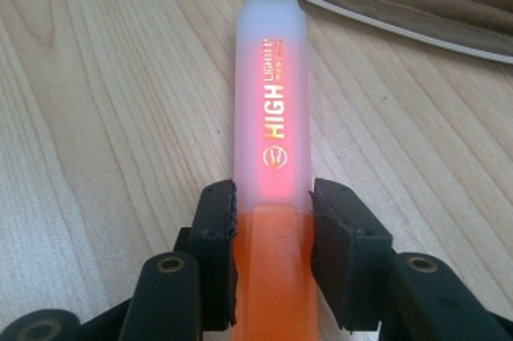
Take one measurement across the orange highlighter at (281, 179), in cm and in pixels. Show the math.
Physical span ≈ 2.0 cm
Endpoints: (234, 179), (310, 179)
Span in the image = 310 - 234 = 76 px
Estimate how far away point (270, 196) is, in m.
0.088
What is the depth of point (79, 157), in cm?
12.2
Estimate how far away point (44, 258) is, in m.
0.111
